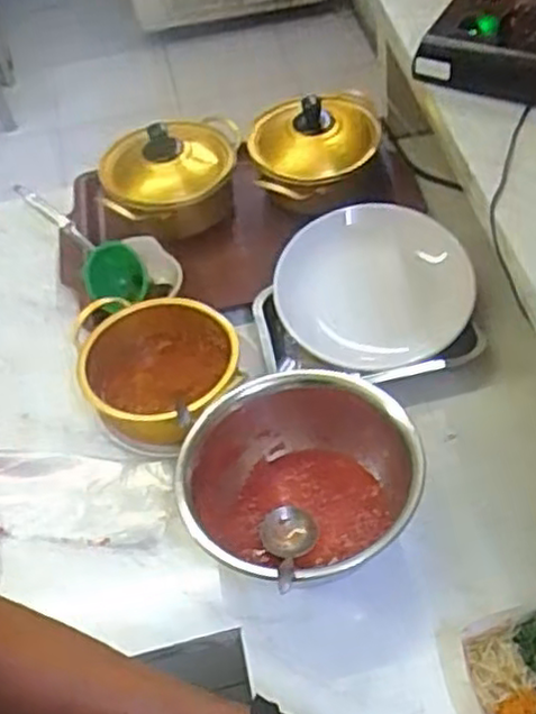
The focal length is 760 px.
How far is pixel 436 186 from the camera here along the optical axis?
1.132 meters

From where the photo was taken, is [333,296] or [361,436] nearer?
[361,436]

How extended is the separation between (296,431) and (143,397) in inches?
7.44

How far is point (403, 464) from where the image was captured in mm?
774

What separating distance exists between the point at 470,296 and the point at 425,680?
1.415ft

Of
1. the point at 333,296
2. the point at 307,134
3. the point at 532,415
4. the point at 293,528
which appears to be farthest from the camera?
the point at 307,134

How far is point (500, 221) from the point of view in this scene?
747mm

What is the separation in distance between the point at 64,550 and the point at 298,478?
25.8cm

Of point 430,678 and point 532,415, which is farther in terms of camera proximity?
point 532,415

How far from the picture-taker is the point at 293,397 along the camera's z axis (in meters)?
0.809

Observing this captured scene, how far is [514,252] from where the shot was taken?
0.712 m

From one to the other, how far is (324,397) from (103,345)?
29.4 cm

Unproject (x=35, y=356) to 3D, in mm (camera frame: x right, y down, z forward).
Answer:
(-279, 7, 983)

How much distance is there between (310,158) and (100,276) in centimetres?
30.7

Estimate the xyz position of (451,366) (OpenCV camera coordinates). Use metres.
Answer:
(0.209, 0.012, 0.856)

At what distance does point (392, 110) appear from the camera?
1183mm

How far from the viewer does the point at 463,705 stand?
623mm

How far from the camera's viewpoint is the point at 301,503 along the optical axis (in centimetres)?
80.0

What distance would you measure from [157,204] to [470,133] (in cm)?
41.4

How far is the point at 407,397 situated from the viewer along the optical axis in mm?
865

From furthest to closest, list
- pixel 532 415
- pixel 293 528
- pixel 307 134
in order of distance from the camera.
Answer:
pixel 307 134
pixel 532 415
pixel 293 528

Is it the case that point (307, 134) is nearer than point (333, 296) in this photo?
No

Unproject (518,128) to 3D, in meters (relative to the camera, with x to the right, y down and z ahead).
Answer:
(0.258, -0.227, 0.808)
